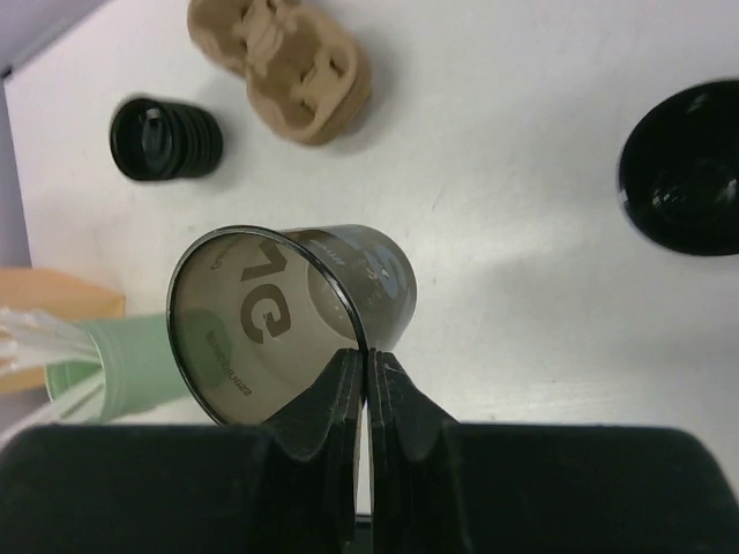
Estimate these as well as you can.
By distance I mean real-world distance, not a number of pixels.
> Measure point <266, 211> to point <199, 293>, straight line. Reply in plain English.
Around 13.5 inches, point to point.
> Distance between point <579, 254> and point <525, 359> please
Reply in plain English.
I'd say 3.9 inches.
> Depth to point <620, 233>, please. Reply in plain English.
Looks like 13.8 inches.
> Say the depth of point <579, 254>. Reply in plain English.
14.4 inches from the camera.
